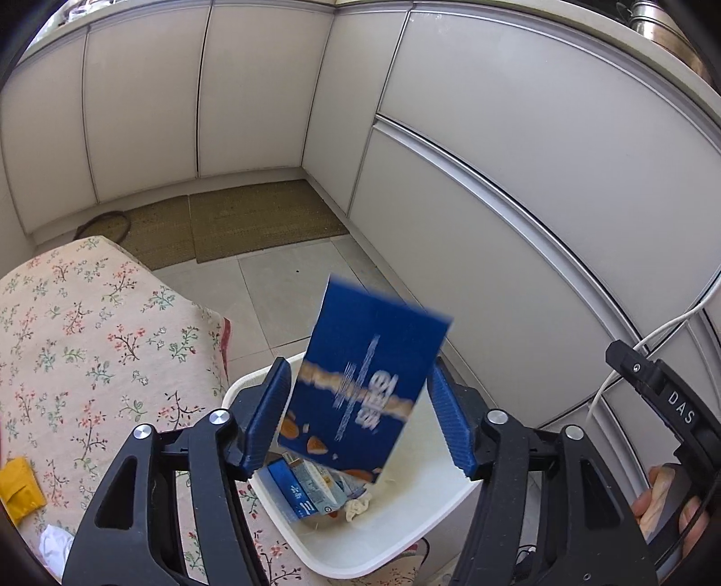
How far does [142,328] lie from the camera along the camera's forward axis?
24.8 centimetres

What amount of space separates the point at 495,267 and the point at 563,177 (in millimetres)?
197

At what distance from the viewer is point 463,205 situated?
1.502 ft

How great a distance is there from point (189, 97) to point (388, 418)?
3.114 ft

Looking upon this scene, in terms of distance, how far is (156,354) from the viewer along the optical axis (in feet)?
0.768

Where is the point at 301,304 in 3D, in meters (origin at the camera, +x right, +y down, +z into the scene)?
(-0.142, 0.023, 0.666)

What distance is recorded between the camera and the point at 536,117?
0.287m

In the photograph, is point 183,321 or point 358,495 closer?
point 183,321

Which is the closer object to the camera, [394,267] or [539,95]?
[539,95]

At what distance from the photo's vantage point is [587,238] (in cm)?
28.4

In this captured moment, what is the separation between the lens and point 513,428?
6.6 cm

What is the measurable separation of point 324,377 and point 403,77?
62.7cm

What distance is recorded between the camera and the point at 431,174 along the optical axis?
498 millimetres

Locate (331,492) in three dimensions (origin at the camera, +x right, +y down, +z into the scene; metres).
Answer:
(-0.042, 0.292, 0.334)

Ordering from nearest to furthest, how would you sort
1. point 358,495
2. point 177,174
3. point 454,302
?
point 358,495 → point 454,302 → point 177,174

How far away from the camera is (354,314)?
0.360ft

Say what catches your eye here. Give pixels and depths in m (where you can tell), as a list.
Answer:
- blue-and-white carton [307, 492]: 0.334 m
- yellow scrap [18, 487]
- blue biscuit box [365, 388]: 0.106 m
- white crumpled tissue [54, 541]
- floral cloth [90, 352]
- white bin [406, 532]

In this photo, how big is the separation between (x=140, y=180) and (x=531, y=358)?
3.833ft
